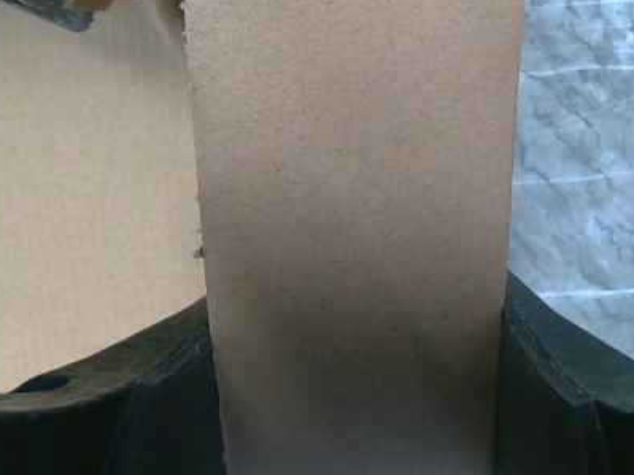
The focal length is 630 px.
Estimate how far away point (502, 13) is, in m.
0.092
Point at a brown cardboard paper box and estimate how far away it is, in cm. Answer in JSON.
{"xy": [355, 18], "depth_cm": 8.7}
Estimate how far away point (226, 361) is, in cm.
9.9
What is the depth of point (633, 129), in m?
0.195
